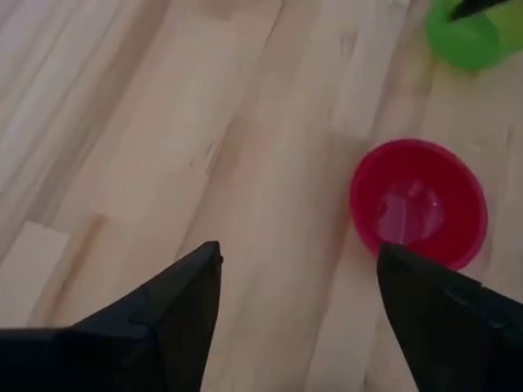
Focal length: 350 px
To sit at the horizontal centre of the frame, the small green bowl @ x=477, y=39 should move left.
The gripper is, relative to the red bowl @ x=418, y=210 in this image, on the left.
